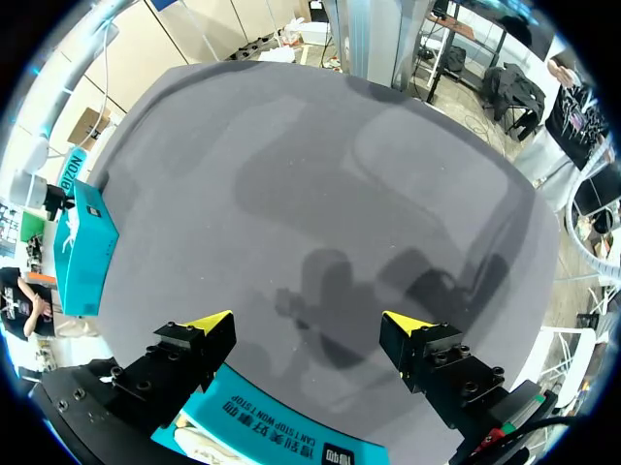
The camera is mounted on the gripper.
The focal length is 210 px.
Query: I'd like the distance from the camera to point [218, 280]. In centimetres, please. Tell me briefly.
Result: The range from the camera to point [218, 280] is 30.5 centimetres.
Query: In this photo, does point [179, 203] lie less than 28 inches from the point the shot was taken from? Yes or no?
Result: Yes
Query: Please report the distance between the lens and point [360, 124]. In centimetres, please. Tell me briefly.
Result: In this image, the depth of point [360, 124] is roughly 33.2 centimetres.
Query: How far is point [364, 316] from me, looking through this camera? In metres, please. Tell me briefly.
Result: Relative to the camera, point [364, 316] sits at a depth of 0.265 metres.
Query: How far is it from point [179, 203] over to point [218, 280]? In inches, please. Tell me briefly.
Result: The segment joining point [179, 203] and point [218, 280] has a length of 7.3 inches.
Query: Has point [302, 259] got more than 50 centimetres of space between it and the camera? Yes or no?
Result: No
